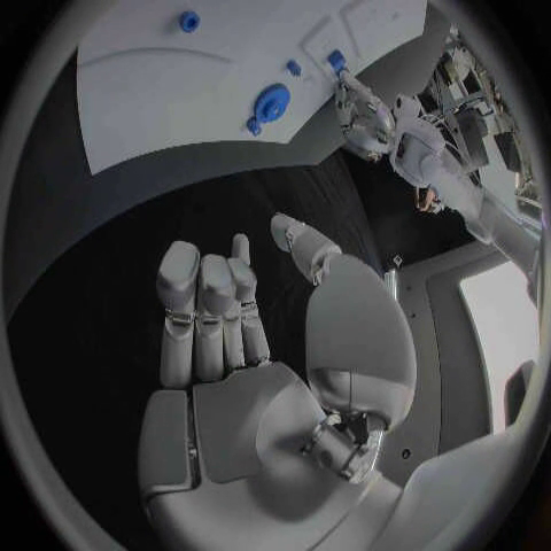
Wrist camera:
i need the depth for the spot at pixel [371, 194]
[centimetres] 236.9 cm
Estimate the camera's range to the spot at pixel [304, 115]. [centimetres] 26.0 cm
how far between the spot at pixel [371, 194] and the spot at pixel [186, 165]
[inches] 123.2 in
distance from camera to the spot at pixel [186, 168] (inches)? 8.5 in
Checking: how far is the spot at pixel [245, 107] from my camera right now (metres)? 0.171 m
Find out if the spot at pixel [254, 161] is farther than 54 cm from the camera nope
